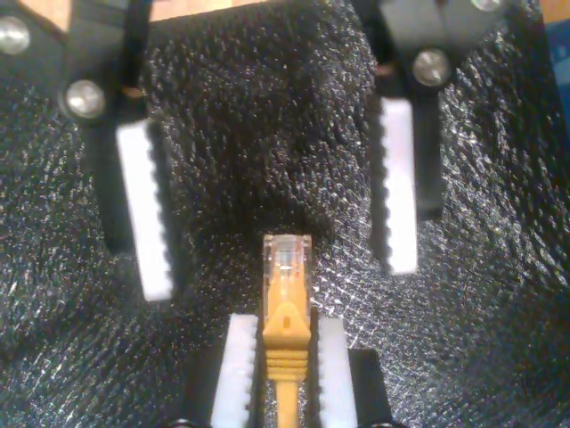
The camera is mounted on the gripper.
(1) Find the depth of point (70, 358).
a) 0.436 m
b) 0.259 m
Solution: a)
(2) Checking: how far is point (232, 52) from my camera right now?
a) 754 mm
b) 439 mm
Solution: b)
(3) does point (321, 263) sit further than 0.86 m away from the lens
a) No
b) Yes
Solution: a)
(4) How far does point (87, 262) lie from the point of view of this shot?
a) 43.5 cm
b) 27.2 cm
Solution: a)
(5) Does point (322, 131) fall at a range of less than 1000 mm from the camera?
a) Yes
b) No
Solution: a)
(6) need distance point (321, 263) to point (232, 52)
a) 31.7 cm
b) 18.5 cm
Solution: b)
